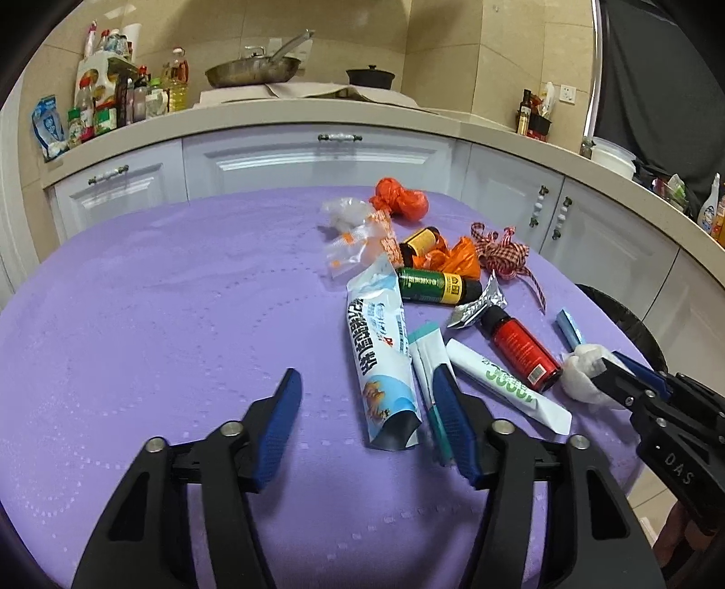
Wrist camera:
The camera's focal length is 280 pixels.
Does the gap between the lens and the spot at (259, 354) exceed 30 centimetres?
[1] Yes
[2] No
[2] No
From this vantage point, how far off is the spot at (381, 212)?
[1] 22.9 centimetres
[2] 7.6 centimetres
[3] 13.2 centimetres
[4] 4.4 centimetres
[1] 22.9 centimetres
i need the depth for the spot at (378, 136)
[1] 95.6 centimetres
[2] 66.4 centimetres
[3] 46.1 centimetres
[2] 66.4 centimetres
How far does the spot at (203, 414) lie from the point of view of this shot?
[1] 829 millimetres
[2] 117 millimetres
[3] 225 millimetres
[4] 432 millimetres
[2] 117 millimetres
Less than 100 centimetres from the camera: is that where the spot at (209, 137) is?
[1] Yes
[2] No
[1] Yes
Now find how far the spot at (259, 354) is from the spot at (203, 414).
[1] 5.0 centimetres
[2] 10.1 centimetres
[1] 5.0 centimetres
